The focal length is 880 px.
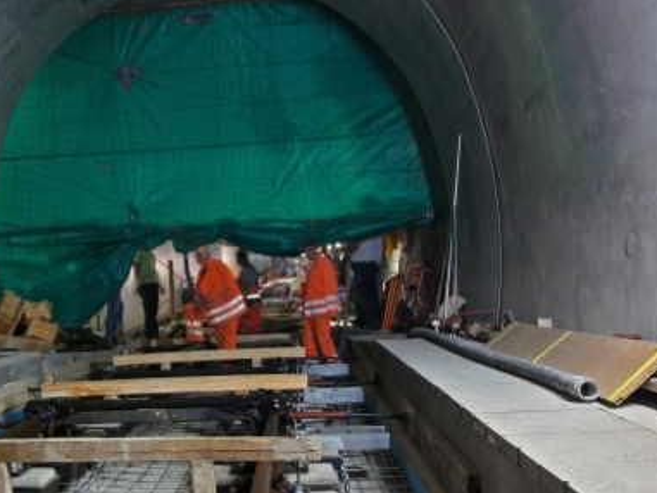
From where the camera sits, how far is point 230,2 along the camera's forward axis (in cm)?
1302

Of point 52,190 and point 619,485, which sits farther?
point 52,190

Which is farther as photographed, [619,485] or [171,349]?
[171,349]

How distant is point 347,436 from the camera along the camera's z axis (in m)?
6.41

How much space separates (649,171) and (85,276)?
335 inches

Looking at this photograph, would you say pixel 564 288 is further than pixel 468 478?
Yes

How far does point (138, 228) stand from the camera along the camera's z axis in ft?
41.7

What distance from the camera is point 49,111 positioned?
12.7 meters

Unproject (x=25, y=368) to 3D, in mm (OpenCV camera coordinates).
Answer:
(-3286, 1325, 9142)

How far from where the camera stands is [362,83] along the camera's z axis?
13.2m

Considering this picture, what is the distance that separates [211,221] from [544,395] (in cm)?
796

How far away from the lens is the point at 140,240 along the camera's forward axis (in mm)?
12754

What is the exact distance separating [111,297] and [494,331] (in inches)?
227

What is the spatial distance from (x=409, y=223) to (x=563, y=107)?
576cm

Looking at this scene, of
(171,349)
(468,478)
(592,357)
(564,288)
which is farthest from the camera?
(171,349)

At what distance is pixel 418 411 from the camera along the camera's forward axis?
23.3 feet

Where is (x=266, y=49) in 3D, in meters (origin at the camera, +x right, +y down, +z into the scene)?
(-0.96, -2.92, 13.08)

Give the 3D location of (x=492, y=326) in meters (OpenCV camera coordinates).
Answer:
(1.69, 0.87, 10.12)

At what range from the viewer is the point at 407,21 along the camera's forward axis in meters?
10.9

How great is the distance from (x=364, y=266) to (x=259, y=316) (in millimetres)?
2647

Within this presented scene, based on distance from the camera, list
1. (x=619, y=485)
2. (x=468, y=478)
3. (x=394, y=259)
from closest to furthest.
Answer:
(x=619, y=485) → (x=468, y=478) → (x=394, y=259)

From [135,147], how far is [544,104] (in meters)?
6.74

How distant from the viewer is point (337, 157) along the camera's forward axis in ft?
43.1
